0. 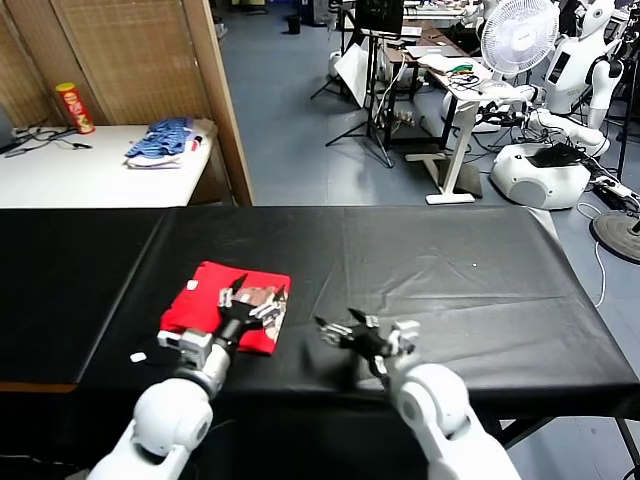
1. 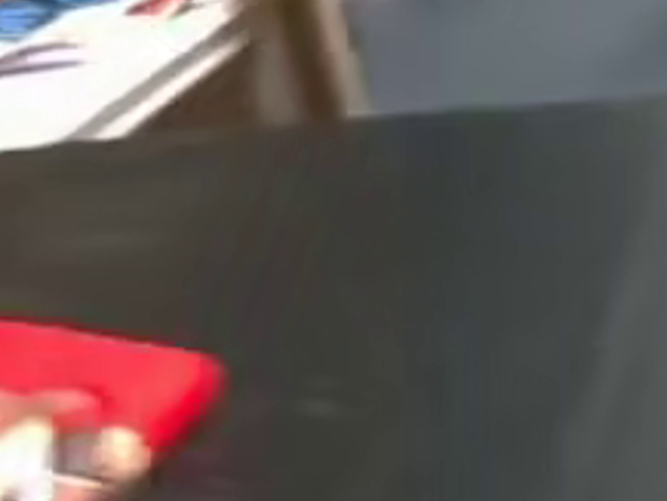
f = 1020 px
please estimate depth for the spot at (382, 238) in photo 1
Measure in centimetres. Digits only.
52
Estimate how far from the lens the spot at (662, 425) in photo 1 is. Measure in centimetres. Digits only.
34
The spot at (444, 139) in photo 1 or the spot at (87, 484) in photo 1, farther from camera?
spot at (444, 139) in photo 1
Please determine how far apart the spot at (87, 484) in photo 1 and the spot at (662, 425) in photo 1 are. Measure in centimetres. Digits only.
20
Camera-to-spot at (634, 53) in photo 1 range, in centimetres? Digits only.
307
